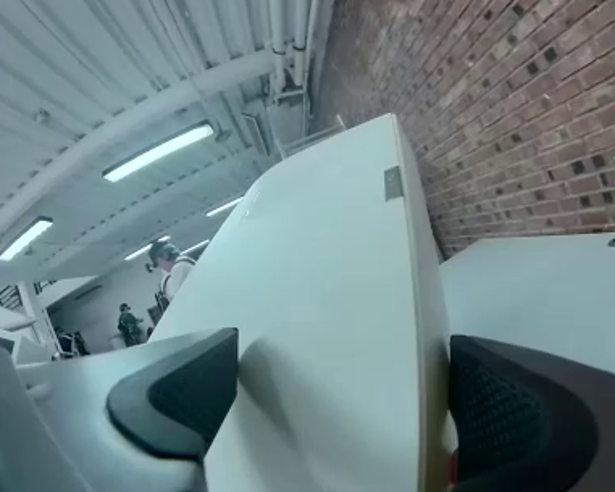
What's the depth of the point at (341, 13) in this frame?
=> 121 cm
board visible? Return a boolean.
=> true
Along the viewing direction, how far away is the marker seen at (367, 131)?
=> I can't spot any marker.
